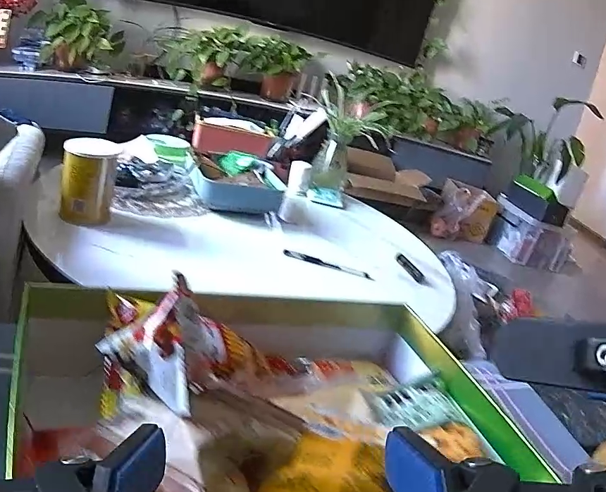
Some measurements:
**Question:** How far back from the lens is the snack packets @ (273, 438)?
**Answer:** 21.2 cm

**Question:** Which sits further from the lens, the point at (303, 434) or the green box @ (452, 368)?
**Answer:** The green box @ (452, 368)

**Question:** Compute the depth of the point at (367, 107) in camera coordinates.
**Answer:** 229.0 cm

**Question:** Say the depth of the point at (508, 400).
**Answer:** 40.2 cm

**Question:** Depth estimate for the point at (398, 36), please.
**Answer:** 232.6 cm

